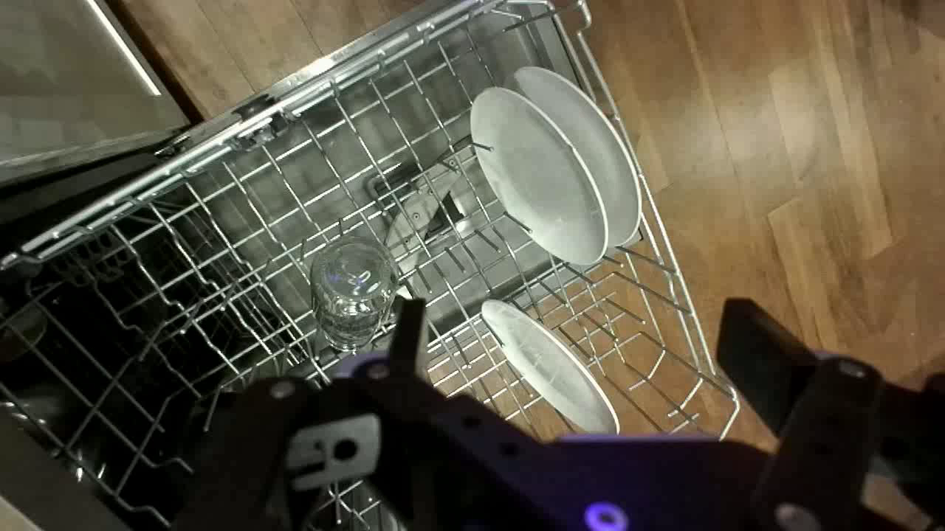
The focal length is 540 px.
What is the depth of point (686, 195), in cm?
134.3
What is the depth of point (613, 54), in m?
1.21
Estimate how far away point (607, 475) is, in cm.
8.4
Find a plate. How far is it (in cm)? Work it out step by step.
Location: (540, 179)
Edges: (478, 95), (599, 259)
Apparent size = √((599 − 478)² + (259 − 95)²) = 204 px
Physical size ≈ 19.8 cm
Distance from the camera = focal length × physical size / apparent size = 540 × 19.8 / 204 = 52.4 cm
